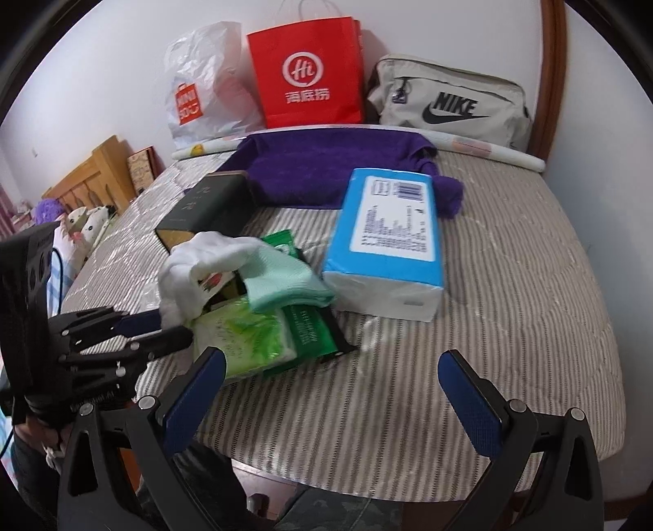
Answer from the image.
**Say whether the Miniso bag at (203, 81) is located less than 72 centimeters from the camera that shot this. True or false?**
true

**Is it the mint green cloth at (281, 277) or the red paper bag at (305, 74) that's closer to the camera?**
the mint green cloth

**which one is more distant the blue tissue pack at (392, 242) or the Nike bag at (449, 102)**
the Nike bag

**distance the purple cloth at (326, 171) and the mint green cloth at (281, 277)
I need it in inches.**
approx. 10 inches

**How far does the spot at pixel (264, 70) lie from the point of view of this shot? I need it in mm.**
approx. 394 millimeters

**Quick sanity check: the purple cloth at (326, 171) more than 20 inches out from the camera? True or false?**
false

